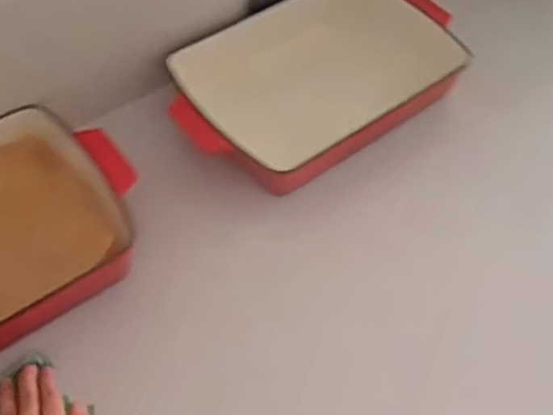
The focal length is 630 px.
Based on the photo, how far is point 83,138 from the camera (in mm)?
680

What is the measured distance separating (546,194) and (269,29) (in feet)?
1.326

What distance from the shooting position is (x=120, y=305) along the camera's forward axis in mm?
739

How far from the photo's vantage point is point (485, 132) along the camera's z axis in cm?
82.0

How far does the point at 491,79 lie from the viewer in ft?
2.904

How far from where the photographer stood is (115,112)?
78.4cm

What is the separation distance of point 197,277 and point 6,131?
26.7 centimetres

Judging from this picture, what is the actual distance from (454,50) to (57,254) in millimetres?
529

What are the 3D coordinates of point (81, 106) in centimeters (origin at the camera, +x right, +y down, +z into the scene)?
(-23.4, -12.4, 77.7)

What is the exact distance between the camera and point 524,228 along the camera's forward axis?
74.9 cm

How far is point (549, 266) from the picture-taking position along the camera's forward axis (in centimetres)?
74.0

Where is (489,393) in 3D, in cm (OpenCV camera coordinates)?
(21.5, 18.6, 63.4)

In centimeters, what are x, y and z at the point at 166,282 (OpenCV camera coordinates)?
(-12.5, 8.6, 74.8)

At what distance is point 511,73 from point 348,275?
396mm

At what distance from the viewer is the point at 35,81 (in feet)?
2.435

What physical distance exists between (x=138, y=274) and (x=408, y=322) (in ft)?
1.034

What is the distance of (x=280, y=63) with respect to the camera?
2.636 feet
